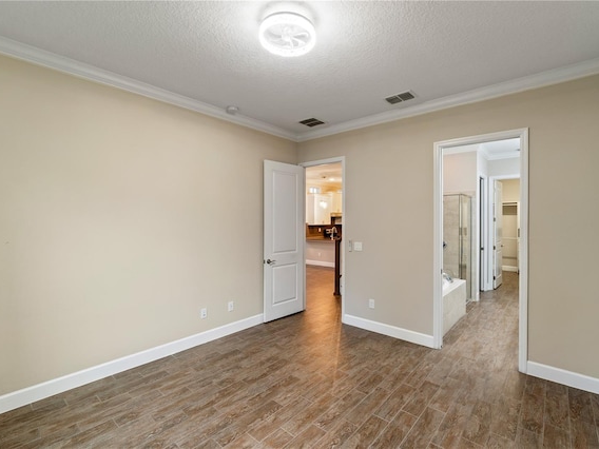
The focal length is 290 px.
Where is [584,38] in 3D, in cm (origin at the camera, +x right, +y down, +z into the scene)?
(210, -137, 210)

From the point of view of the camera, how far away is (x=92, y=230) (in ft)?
9.00

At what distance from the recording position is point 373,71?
2655 millimetres

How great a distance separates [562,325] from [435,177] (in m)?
1.83

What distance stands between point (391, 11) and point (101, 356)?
12.2 ft

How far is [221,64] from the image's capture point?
102 inches

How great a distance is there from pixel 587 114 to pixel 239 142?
361cm

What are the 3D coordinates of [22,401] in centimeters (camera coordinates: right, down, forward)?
(-220, 141, 239)

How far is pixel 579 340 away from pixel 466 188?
3313 mm

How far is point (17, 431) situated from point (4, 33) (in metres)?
2.88

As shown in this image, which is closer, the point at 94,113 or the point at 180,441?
the point at 180,441

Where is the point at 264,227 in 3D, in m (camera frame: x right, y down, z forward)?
(-0.50, 0.04, 4.22)

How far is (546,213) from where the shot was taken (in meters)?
2.64

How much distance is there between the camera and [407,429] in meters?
2.07

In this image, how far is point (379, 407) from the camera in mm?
2323

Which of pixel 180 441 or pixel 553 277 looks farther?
pixel 553 277

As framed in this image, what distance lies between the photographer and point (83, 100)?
2.70m

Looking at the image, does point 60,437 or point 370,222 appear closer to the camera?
point 60,437

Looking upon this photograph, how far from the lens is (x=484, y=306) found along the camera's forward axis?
4889 millimetres

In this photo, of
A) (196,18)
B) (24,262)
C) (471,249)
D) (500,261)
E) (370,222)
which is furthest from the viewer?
(500,261)

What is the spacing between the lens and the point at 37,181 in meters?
2.47

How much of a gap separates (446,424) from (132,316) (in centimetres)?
295

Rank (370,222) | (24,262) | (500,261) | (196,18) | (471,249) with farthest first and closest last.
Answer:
1. (500,261)
2. (471,249)
3. (370,222)
4. (24,262)
5. (196,18)
